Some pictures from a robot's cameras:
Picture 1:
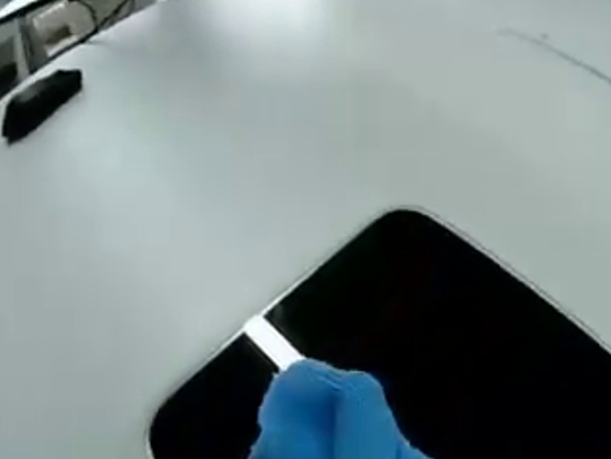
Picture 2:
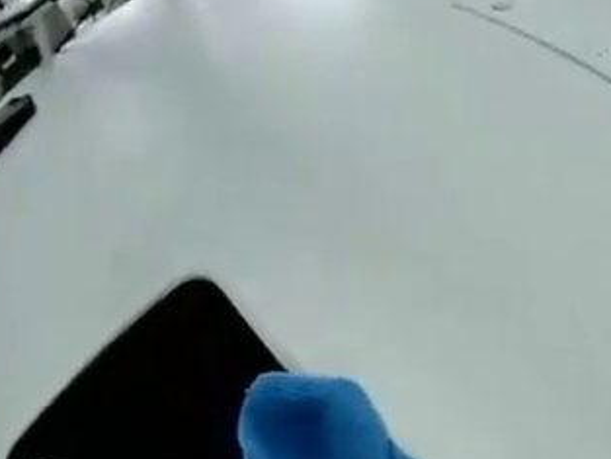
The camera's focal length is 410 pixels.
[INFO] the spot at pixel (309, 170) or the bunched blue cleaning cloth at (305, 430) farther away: the spot at pixel (309, 170)
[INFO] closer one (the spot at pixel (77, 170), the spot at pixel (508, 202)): the spot at pixel (508, 202)
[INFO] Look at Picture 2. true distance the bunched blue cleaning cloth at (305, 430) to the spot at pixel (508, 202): 5.2 inches
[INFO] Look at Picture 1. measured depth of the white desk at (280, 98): 11.0 inches
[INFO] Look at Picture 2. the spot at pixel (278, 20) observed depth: 12.9 inches
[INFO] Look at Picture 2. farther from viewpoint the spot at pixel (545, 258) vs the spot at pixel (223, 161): the spot at pixel (223, 161)
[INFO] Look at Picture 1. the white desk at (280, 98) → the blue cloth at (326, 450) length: 9.2 inches
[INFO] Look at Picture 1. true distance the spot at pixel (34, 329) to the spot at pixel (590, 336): 10.7 inches
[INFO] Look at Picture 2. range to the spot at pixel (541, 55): 9.3 inches
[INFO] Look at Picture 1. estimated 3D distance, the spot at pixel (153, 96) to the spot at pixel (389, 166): 8.4 inches
